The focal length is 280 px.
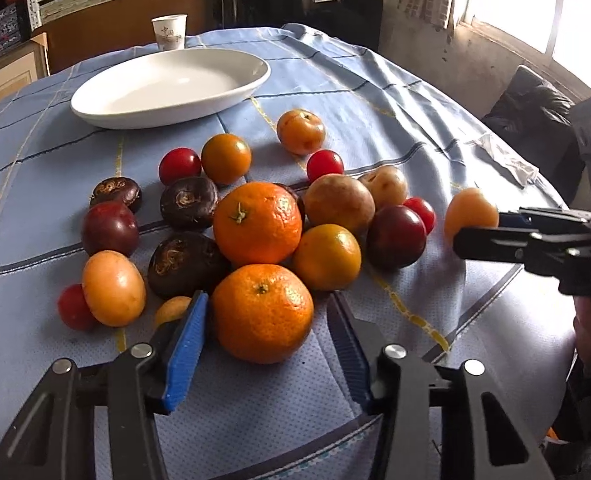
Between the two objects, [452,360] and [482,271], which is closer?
[452,360]

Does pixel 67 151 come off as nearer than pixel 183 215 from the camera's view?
No

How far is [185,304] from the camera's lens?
0.395 ft

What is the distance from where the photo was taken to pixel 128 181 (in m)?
0.17

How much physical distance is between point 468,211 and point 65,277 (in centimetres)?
25.6

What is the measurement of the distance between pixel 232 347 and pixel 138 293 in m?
0.06

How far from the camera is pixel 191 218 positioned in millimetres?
167

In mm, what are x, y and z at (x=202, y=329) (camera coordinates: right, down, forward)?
(-37, 37, 106)

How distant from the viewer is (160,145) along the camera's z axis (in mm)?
233

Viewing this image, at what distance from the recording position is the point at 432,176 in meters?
0.24

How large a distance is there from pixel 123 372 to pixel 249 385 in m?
0.07

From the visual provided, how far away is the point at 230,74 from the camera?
0.34 metres

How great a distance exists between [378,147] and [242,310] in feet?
0.77

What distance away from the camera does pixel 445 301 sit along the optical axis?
0.510ft

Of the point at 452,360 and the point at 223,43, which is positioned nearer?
the point at 452,360

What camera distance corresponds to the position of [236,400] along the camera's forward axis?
0.365 ft

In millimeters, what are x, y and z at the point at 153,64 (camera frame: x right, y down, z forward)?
(-217, -278, 335)

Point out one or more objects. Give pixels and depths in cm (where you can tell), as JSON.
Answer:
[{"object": "crumpled wrapper", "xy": [507, 157]}, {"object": "white oval dish", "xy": [172, 87], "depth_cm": 31.7}, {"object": "blue tablecloth", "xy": [22, 184]}, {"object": "paper cup", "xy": [168, 33], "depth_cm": 39.2}]
